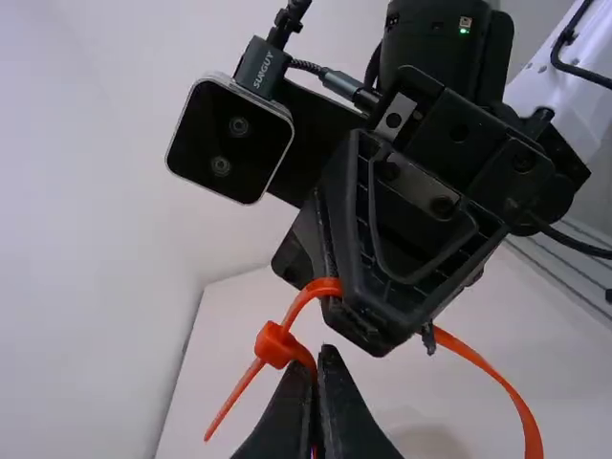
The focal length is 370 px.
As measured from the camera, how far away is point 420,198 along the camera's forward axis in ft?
0.431

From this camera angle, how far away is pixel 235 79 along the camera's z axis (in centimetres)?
14.6

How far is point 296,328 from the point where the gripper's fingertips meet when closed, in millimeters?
629

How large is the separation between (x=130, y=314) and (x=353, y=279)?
0.652 meters

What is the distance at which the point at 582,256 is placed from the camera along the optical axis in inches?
23.41

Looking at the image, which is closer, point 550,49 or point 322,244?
point 322,244

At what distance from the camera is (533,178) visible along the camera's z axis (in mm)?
126

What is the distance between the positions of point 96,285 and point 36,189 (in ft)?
0.523

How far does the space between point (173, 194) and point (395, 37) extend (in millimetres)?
765

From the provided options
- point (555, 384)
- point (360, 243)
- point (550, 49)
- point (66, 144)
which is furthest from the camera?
point (66, 144)

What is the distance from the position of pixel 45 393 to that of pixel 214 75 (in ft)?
1.511

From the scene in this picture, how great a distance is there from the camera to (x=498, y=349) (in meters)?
0.530

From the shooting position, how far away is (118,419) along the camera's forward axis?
51.9 centimetres

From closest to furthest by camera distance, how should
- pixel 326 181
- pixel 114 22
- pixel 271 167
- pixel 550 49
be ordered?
pixel 326 181 → pixel 271 167 → pixel 550 49 → pixel 114 22

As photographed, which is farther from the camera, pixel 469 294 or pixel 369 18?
pixel 369 18

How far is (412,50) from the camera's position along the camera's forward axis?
0.198 metres

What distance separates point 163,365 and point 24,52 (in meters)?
0.564

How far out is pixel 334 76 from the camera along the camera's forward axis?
7.35 inches

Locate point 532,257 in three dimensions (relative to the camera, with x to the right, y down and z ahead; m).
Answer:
(0.387, 0.044, 0.658)

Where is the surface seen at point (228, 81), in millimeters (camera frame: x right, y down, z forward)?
(-33, -58, 142)

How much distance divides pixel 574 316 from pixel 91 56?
0.972 meters

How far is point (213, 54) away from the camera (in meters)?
0.758

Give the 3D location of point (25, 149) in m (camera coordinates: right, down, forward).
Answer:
(-0.405, -0.117, 0.518)

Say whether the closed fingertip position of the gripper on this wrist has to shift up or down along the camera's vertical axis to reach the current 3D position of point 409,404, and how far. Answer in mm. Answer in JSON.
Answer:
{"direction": "down", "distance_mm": 195}

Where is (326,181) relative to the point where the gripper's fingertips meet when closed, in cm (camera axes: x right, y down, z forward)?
(0.4, -5.3, 3.6)

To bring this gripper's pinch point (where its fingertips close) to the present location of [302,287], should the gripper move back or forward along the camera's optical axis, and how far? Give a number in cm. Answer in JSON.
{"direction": "forward", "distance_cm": 6.7}

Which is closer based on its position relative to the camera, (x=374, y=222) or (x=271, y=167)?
(x=374, y=222)
